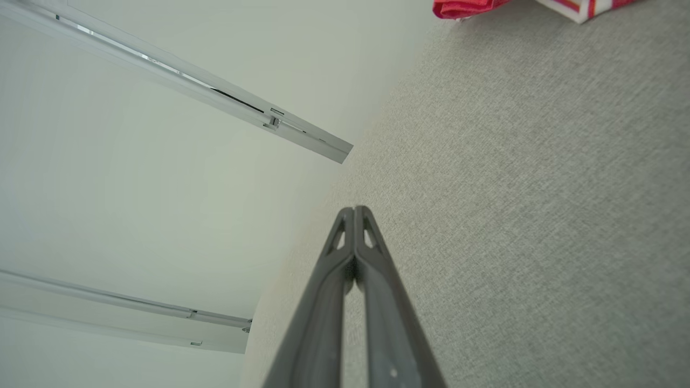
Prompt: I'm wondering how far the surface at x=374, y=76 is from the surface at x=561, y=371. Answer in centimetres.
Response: approx 66.7 centimetres

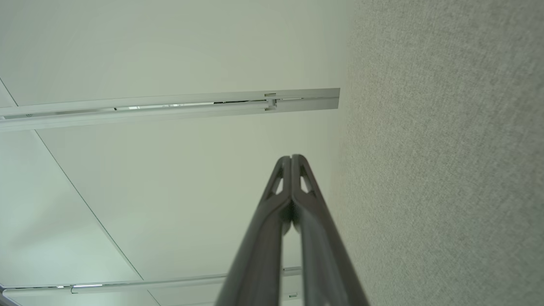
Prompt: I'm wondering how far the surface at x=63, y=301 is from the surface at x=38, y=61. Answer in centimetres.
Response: approx 112.3 centimetres

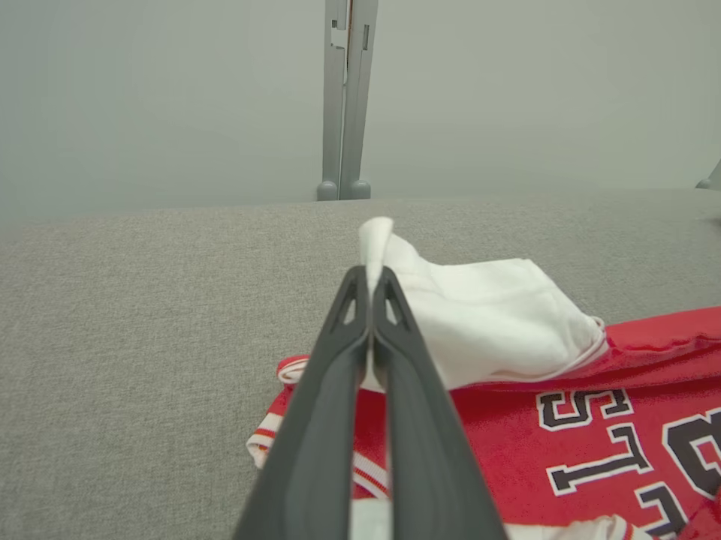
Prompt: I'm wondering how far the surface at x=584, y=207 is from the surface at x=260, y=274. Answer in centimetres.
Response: approx 37.4 centimetres

